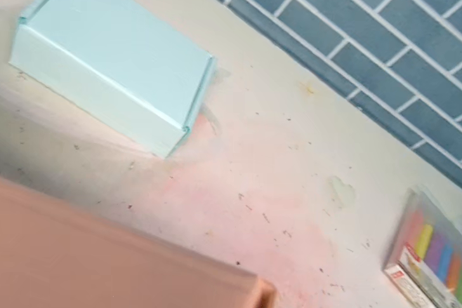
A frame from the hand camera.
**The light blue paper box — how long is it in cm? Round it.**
16 centimetres

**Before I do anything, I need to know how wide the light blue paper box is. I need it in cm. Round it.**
11 centimetres

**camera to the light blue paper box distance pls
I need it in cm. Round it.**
35 centimetres

